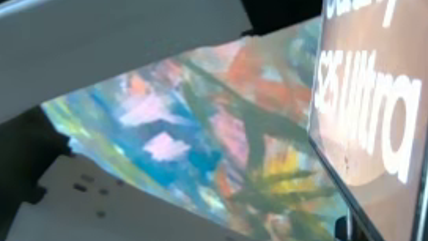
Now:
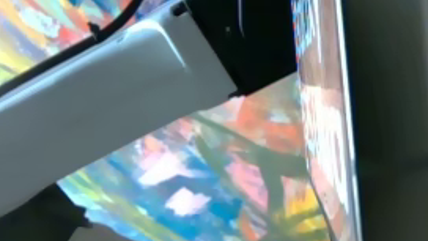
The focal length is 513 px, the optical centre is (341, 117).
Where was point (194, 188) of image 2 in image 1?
[175, 134]
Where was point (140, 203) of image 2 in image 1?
[118, 143]
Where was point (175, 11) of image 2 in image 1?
out of view
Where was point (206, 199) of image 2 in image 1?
[186, 147]
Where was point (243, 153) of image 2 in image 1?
[229, 106]
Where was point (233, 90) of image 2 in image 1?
[248, 28]
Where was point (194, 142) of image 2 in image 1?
[181, 88]
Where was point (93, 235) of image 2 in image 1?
[75, 165]
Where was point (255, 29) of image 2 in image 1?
out of view
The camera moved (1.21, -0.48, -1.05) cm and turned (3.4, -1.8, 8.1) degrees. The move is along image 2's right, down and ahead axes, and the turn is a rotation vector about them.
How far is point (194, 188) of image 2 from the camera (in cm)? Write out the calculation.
Same point in image 1: (175, 134)
Lens distortion: small
Without the rotation = (175, 134) rotated by (-3.4, 1.8, -8.1) degrees = (198, 186)
Parallax in x = 198 - 194 = 4 px, too small to triangulate
Depth by eye ≈ 131.1 cm
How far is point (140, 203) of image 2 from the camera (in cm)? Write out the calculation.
Same point in image 1: (118, 143)
Lens distortion: small
Without the rotation = (118, 143) rotated by (-3.4, 1.8, -8.1) degrees = (143, 203)
Parallax in x = 143 - 140 = 3 px, too small to triangulate
Depth by eye ≈ 140.8 cm
